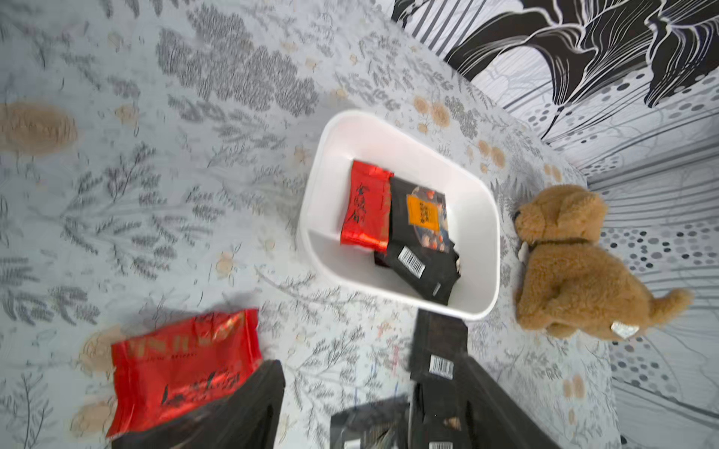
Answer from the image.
(1) Straight-line from the fingertips, is the red sachet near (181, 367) further than 30 cm away?
Solution: No
(2) What's the sideways direction that gets the gripper clear of the orange label?
Solution: left
(3) Is the orange label closer to the camera than the red sachet? Answer closer if so, farther if not.
Solution: farther
